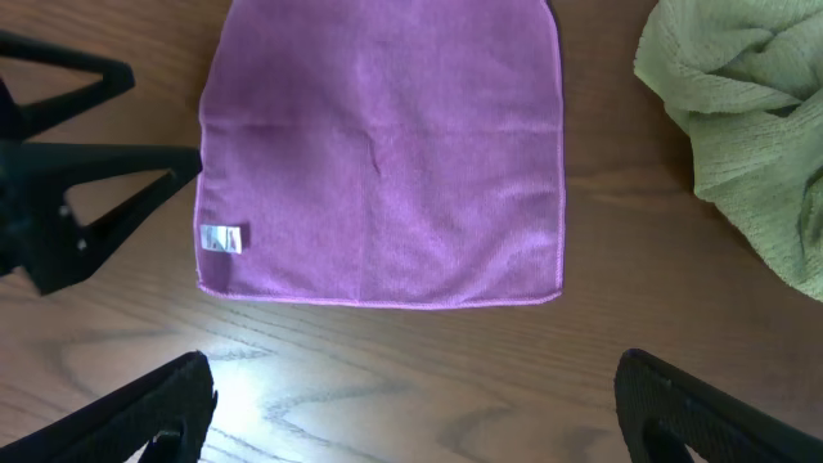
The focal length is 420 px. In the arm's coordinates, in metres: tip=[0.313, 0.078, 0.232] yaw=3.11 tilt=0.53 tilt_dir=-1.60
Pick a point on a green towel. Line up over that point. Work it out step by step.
Green towel: at (729, 52)
Spot straight below the gripper: (409, 304)
Offset right in the image ≈ 0.241 m
Offset up in the image ≈ 0.193 m
Image right, in the arm's axes = (cos(yaw), sin(yaw)) = (cos(3.11), sin(3.11)) = (-1.000, 0.032)
Image up, in the arm's axes = (-sin(yaw), cos(yaw)) = (-0.032, -1.000)
Move = offset right × image right + offset up × image up = 0.241 × (-1.000, 0.032) + 0.193 × (-0.032, -1.000) = (-0.247, -0.185) m
Goal = tip + move = (0.313, 0.078) + (-0.247, -0.185) = (0.066, -0.107) m
Distance to move = √((-0.247)² + (-0.185)²) = 0.309 m
Lined up to begin with (within 0.02 m)? 0.309 ≥ 0.02, so no
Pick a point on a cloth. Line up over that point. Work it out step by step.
Cloth: at (381, 104)
Spot straight below the gripper: (409, 304)
Offset right in the image ≈ -0.025 m
Offset up in the image ≈ 0.161 m
Image right, in the arm's axes = (cos(yaw), sin(yaw)) = (cos(3.11), sin(3.11)) = (-1.000, 0.032)
Image up, in the arm's axes = (-sin(yaw), cos(yaw)) = (-0.032, -1.000)
Move = offset right × image right + offset up × image up = -0.025 × (-1.000, 0.032) + 0.161 × (-0.032, -1.000) = (0.020, -0.162) m
Goal = tip + move = (0.313, 0.078) + (0.020, -0.162) = (0.333, -0.084) m
Distance to move = √(0.020² + (-0.162)²) = 0.163 m
Lined up to begin with (within 0.02 m)? 0.163 ≥ 0.02, so no
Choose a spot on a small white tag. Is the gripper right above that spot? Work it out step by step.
Small white tag: at (219, 237)
Spot straight below the gripper: (409, 304)
Offset right in the image ≈ -0.156 m
Offset up in the image ≈ 0.051 m
Image right, in the arm's axes = (cos(yaw), sin(yaw)) = (cos(3.11), sin(3.11)) = (-1.000, 0.032)
Image up, in the arm's axes = (-sin(yaw), cos(yaw)) = (-0.032, -1.000)
Move = offset right × image right + offset up × image up = -0.156 × (-1.000, 0.032) + 0.051 × (-0.032, -1.000) = (0.154, -0.056) m
Goal = tip + move = (0.313, 0.078) + (0.154, -0.056) = (0.467, 0.022) m
Distance to move = √(0.154² + (-0.056)²) = 0.164 m
Lined up (within 0.02 m)? 0.164 ≥ 0.02, so no
